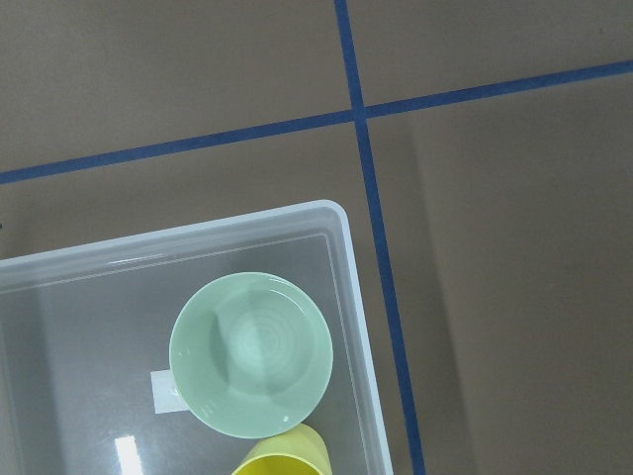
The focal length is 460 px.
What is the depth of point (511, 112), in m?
0.377
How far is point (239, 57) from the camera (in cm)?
38.8
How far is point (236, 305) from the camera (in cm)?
38.0
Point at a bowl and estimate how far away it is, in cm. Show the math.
Pixel: (251, 355)
Opposite edges: (251, 272), (251, 438)
Span in pixels = 438 - 272 = 166 px
True span ~ 12.3 cm
Depth = focal length * true span / span in pixels = 460 * 12.3 / 166 = 34.1 cm
